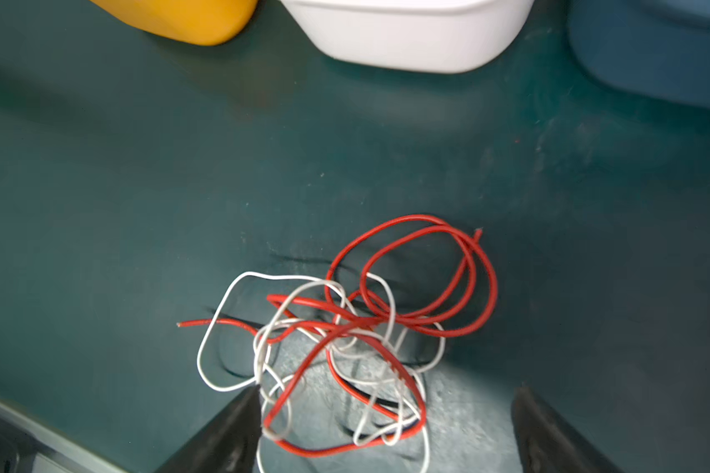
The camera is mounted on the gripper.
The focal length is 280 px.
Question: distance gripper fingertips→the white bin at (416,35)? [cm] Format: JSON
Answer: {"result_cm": 15.3}

